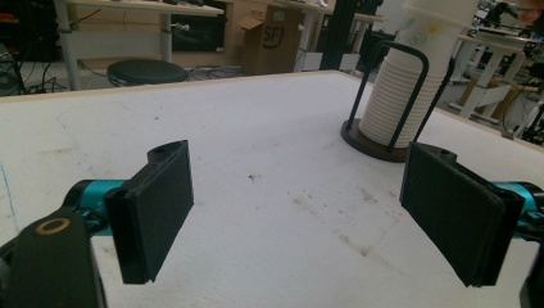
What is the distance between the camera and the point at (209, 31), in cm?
272.0
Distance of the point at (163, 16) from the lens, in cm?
182.4
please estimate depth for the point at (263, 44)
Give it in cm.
264.4
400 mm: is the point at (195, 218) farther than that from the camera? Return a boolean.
false
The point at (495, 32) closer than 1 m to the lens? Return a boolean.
false
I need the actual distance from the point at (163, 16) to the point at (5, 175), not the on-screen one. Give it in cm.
192.4
